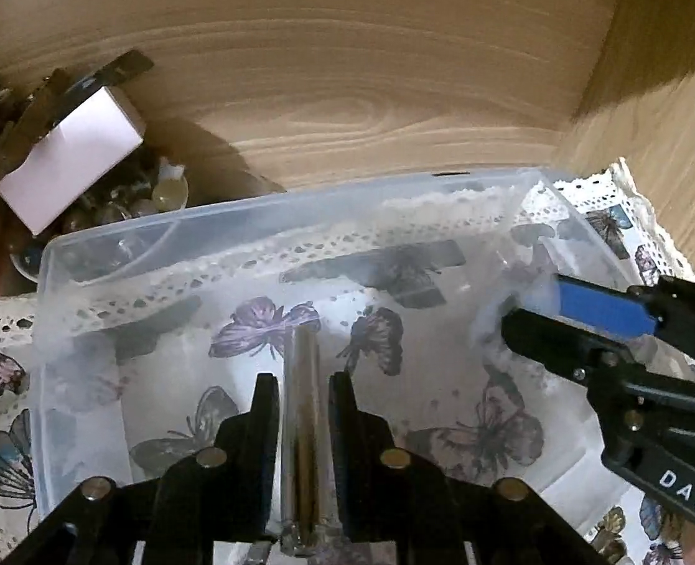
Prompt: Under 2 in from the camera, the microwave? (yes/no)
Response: I can't answer that: there isn't a microwave in the photo.

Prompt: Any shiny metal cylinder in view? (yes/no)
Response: yes

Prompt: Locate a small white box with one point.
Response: (76, 161)

